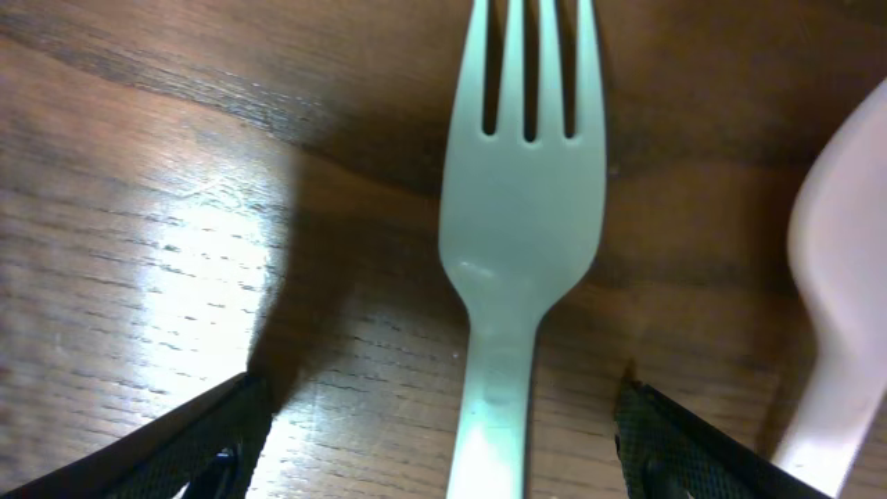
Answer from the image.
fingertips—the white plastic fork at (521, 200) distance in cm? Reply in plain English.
Distance from the fingertips to the white plastic fork at (521, 200): 4.9 centimetres.
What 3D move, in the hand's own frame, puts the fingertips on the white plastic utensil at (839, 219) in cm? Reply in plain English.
Relative to the jaws and in their own frame, the white plastic utensil at (839, 219) is 7.0 centimetres right, 4.3 centimetres up and 0.1 centimetres forward.
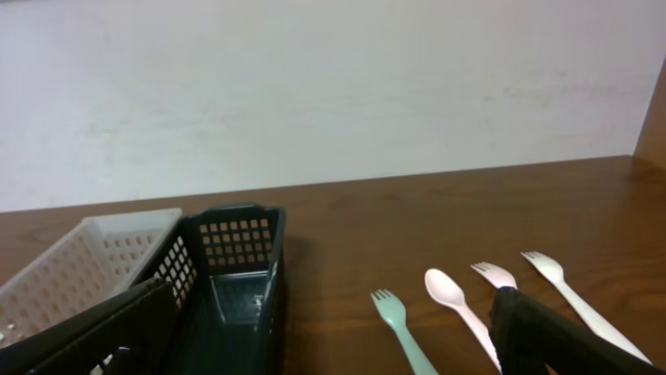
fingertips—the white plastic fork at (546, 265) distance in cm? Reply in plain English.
Distance from the fingertips to the white plastic fork at (546, 265): 36.6 centimetres.
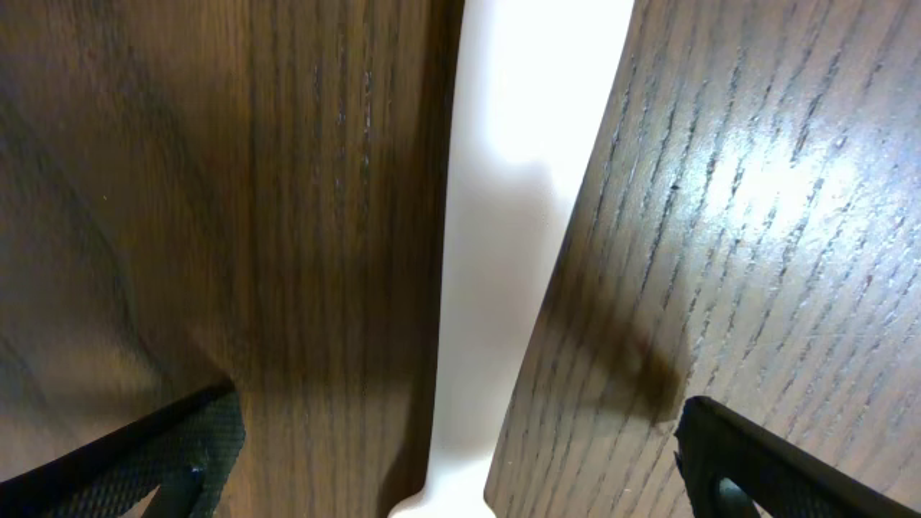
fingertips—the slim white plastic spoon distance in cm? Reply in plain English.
Distance from the fingertips to the slim white plastic spoon: 7.2 centimetres.
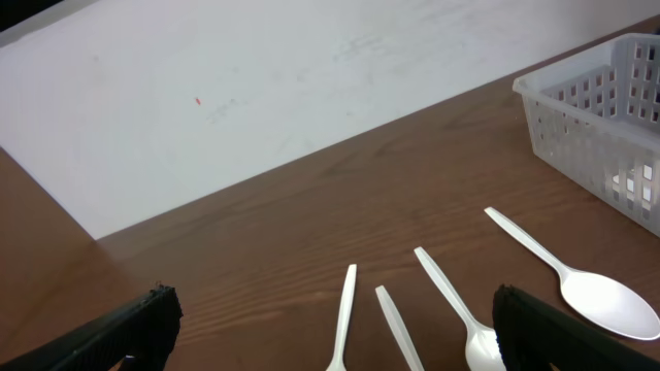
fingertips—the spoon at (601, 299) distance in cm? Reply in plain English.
Distance from the fingertips to the spoon at (601, 299): 22.3 centimetres.
